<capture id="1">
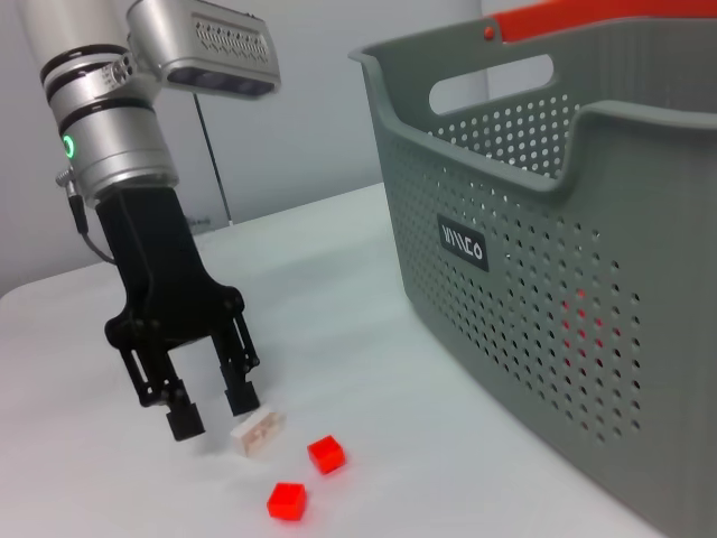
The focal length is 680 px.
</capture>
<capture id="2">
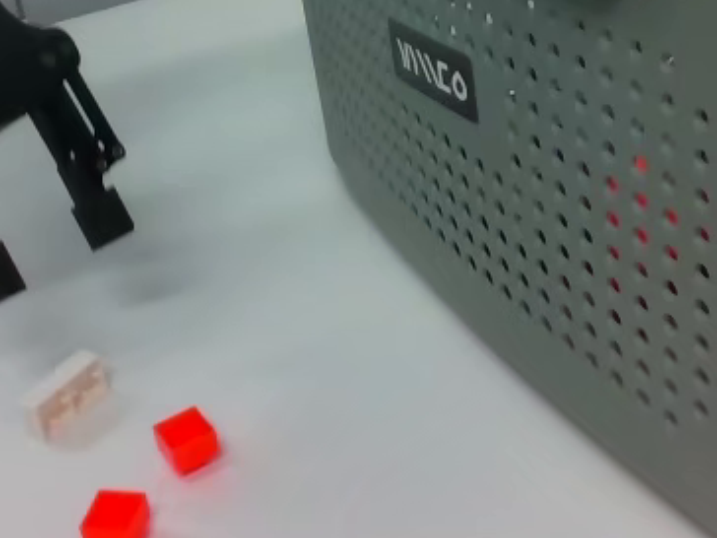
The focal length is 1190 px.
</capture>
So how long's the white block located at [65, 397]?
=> 3.7cm
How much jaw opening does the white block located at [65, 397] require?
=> 2.0cm
